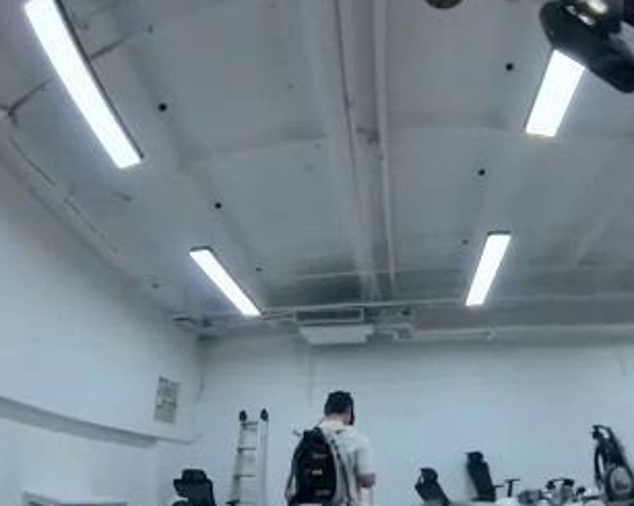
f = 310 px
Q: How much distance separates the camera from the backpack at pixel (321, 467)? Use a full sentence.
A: Judging by eye, the backpack at pixel (321, 467) is 1.31m from the camera.
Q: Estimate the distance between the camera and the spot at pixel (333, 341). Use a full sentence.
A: The spot at pixel (333, 341) sits 3.99m from the camera.
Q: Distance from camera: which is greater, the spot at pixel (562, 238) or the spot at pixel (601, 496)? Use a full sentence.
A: Comparing the spot at pixel (601, 496) and the spot at pixel (562, 238), the more distant object is the spot at pixel (562, 238).
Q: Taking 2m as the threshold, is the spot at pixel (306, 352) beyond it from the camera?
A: yes
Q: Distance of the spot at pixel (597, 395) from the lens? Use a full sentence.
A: In camera coordinates, the spot at pixel (597, 395) has a depth of 2.74m.
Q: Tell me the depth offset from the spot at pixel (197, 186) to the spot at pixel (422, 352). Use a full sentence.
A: The range offset of the spot at pixel (422, 352) beyond the spot at pixel (197, 186) is 0.86m.
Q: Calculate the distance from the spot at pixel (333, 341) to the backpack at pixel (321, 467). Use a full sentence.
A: The segment joining the spot at pixel (333, 341) and the backpack at pixel (321, 467) has a length of 2.70m.
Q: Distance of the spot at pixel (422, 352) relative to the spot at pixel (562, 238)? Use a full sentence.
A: The actual distance between the spot at pixel (562, 238) and the spot at pixel (422, 352) is close to 2.35m.
